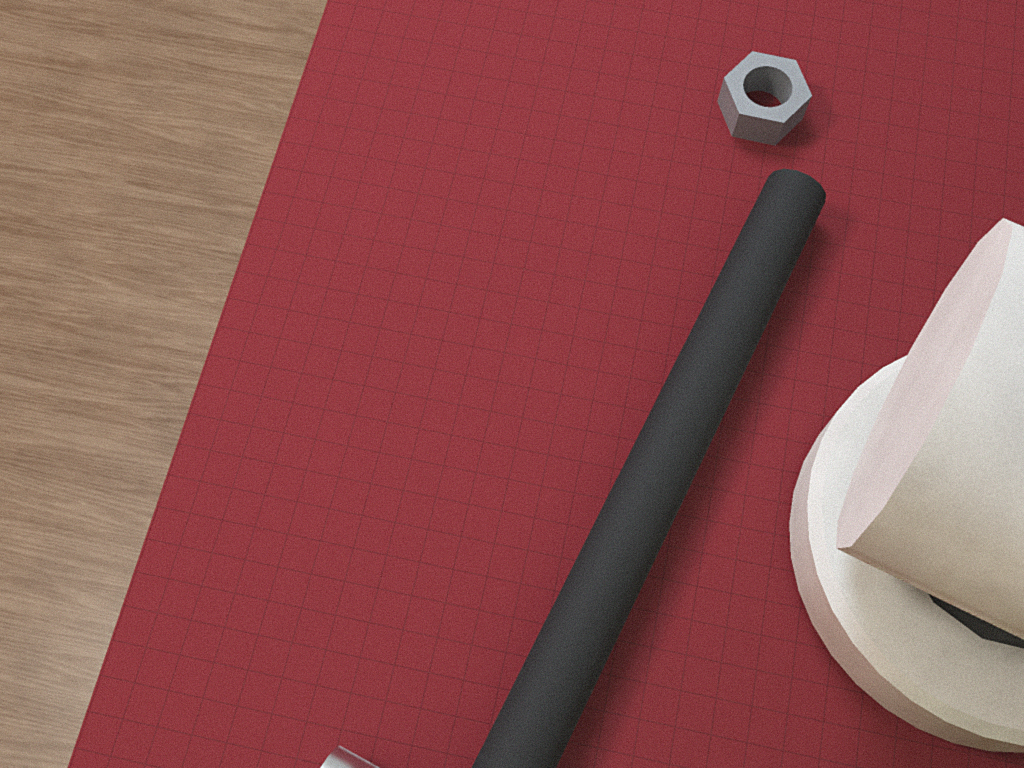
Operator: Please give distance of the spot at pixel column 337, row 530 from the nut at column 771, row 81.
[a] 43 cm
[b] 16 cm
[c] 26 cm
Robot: [c]
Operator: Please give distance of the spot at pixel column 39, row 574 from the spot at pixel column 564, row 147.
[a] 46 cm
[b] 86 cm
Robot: [b]
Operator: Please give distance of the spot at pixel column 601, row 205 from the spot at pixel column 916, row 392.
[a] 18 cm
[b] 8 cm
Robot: [a]
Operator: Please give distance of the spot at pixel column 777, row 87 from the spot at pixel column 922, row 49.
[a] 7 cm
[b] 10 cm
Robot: [a]
